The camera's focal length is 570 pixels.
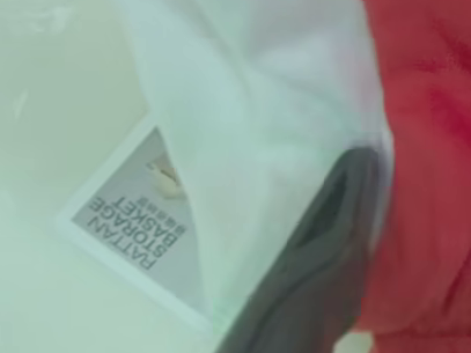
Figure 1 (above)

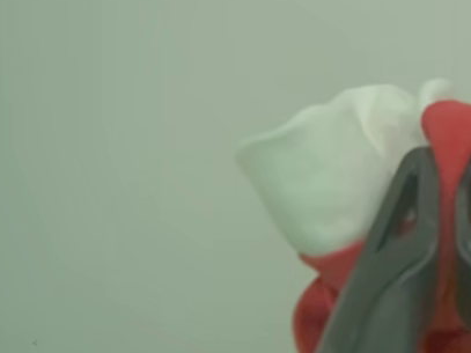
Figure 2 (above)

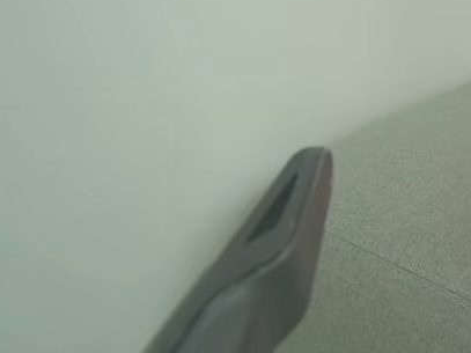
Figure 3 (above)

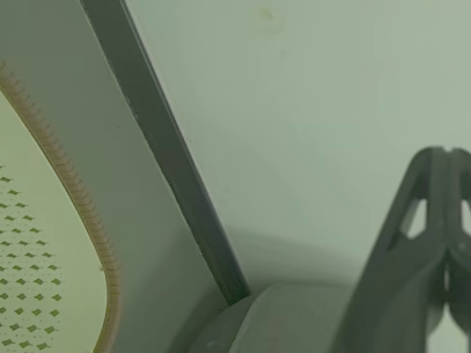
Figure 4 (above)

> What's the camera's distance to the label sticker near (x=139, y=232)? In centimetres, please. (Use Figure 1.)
14.3 centimeters
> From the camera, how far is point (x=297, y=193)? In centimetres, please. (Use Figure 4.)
55.6 centimeters
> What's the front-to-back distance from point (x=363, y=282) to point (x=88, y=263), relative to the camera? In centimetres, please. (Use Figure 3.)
10.6 centimeters
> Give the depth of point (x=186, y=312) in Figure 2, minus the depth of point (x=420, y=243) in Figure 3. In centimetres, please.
13.8 centimeters
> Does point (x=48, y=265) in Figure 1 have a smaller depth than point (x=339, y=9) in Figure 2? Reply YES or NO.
YES
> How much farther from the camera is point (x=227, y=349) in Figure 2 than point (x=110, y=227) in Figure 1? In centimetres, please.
42.1 centimeters
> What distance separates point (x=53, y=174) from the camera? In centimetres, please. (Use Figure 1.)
14.1 centimeters
